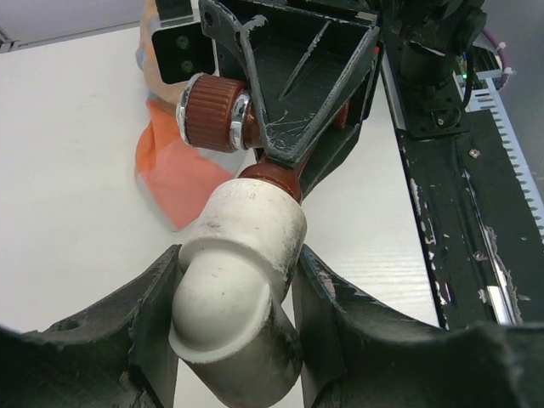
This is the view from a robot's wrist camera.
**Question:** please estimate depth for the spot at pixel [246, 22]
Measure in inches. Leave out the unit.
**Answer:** 7.5

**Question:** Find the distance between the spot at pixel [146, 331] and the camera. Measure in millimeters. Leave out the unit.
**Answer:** 81

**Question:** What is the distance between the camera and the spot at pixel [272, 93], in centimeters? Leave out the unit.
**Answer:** 16.6

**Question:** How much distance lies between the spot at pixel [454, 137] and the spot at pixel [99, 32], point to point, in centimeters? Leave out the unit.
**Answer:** 66.3

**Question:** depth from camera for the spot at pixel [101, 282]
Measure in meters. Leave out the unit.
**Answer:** 0.443

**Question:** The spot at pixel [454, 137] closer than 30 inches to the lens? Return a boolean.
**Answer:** True

